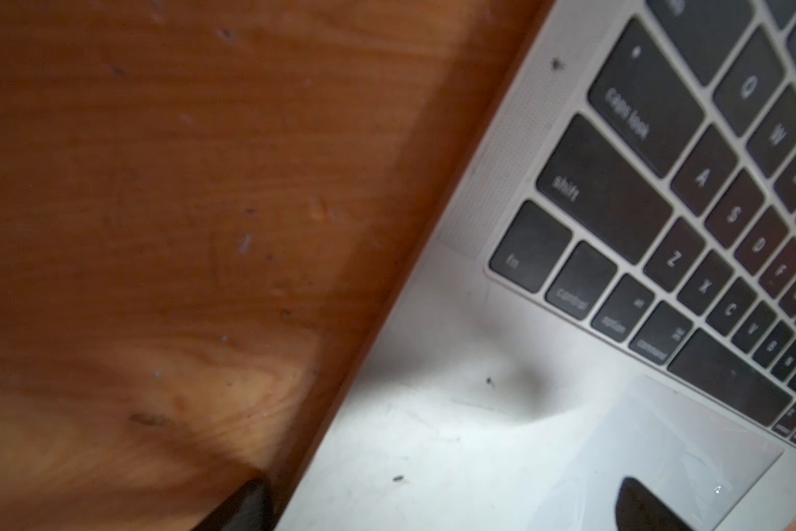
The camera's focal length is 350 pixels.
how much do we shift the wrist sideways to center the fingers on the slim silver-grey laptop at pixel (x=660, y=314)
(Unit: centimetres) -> Just about 6.6 cm right.
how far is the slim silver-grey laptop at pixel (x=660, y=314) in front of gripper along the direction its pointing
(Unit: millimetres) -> About 29 mm, forward only.
